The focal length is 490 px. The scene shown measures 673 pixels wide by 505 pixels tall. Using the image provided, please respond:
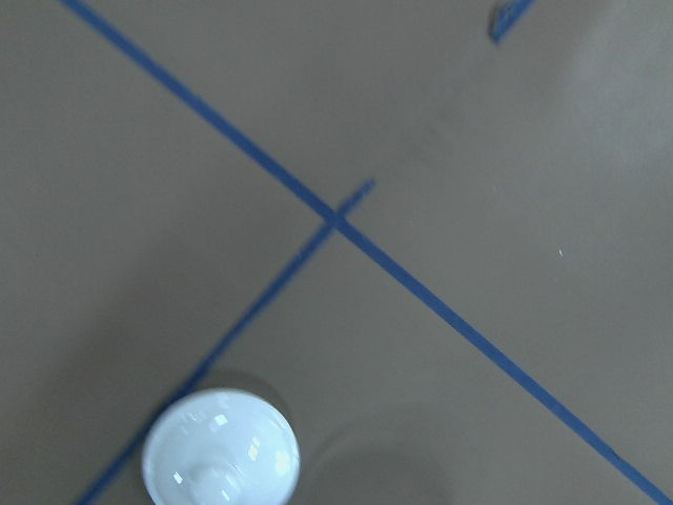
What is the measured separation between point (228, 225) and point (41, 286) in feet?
0.431

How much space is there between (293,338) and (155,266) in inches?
4.26

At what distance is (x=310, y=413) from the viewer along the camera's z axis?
357mm

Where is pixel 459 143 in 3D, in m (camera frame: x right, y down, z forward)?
(0.088, -0.081, 0.355)

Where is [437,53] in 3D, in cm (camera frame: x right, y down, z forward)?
(7.2, -14.4, 34.8)

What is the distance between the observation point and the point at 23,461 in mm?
336

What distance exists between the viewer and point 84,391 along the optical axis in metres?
0.337

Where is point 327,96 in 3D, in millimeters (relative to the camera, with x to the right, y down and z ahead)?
(-7, -111, 341)

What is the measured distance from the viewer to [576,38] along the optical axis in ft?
1.179

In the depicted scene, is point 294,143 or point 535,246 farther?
point 535,246

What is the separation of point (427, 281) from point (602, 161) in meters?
0.161

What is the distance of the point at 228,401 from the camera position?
0.338m

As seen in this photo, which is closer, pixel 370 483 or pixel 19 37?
pixel 19 37

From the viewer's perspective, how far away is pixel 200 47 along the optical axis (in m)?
0.329

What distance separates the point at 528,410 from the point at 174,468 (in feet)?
0.858

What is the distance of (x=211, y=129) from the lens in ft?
1.096

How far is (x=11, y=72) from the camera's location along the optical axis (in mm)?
318

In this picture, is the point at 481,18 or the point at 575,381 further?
the point at 575,381

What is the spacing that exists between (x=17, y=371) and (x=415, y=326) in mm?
278

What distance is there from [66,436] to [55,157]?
19.1 centimetres

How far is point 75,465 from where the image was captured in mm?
341
